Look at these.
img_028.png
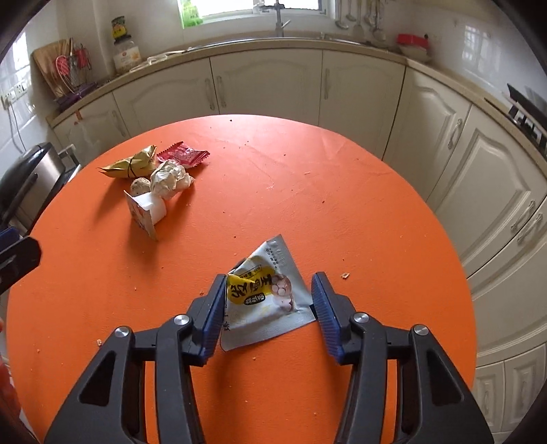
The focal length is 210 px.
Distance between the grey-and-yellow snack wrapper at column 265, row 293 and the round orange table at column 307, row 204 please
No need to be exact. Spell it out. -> three inches
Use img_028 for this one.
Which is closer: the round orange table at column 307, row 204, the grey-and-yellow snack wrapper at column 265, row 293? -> the grey-and-yellow snack wrapper
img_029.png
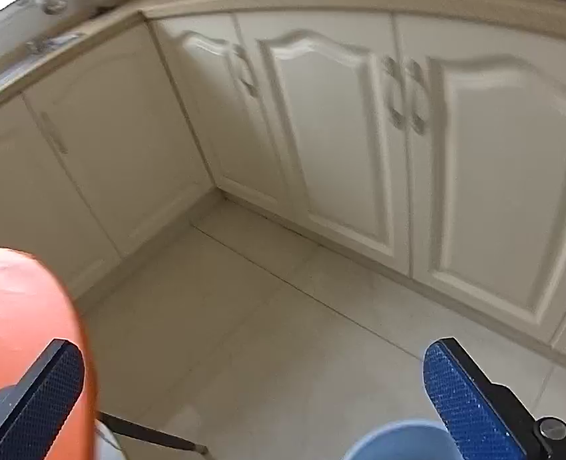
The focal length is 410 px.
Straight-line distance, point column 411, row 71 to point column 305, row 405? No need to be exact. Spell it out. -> twenty-eight inches
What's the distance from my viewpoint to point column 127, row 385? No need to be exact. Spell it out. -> thirty-eight inches
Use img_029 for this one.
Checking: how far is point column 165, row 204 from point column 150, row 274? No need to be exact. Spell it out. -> nine inches
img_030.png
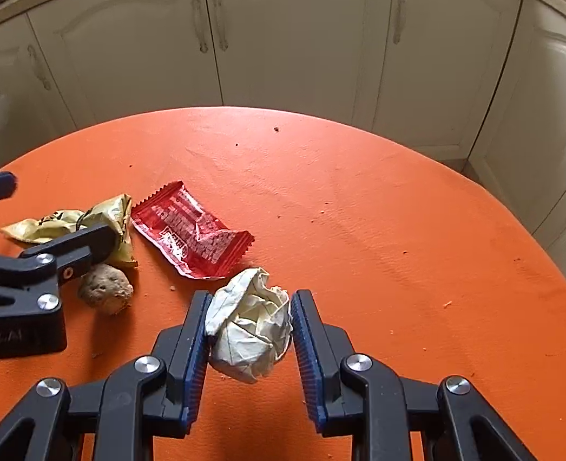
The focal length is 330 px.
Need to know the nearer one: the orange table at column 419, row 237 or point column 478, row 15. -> the orange table at column 419, row 237
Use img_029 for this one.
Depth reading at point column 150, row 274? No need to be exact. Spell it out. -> forty-eight inches
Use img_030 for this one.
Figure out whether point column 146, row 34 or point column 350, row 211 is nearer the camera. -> point column 350, row 211
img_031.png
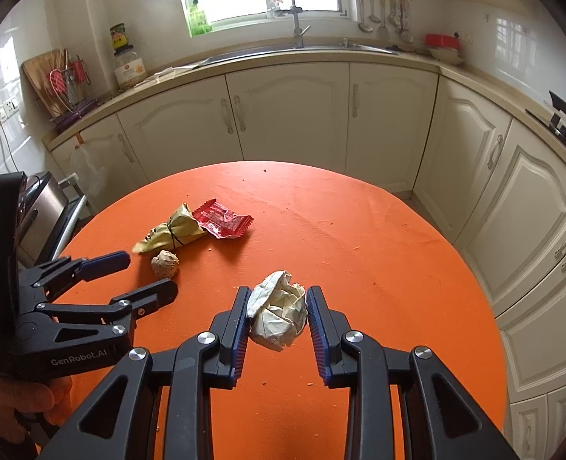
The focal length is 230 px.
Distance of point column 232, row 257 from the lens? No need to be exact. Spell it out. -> seven inches
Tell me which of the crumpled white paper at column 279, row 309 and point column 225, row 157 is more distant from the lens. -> point column 225, row 157
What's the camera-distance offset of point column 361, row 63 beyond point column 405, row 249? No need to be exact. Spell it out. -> sixteen inches
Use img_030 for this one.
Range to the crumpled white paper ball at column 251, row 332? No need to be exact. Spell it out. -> four inches
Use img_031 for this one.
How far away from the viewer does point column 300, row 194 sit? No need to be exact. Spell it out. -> nine inches
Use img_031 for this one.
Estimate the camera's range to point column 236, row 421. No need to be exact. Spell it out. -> four inches
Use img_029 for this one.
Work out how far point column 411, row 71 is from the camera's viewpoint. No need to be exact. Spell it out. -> twenty-three inches
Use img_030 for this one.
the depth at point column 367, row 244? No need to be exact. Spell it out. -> six inches
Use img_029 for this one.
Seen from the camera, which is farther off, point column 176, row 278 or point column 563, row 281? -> point column 176, row 278
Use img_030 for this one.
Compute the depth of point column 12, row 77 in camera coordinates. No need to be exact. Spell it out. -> twenty-one inches
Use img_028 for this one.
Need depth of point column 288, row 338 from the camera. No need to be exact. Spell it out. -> four inches
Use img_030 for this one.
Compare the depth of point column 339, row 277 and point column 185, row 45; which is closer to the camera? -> point column 339, row 277
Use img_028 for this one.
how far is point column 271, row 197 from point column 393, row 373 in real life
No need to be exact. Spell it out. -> six inches
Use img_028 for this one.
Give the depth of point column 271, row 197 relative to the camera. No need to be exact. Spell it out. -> six inches
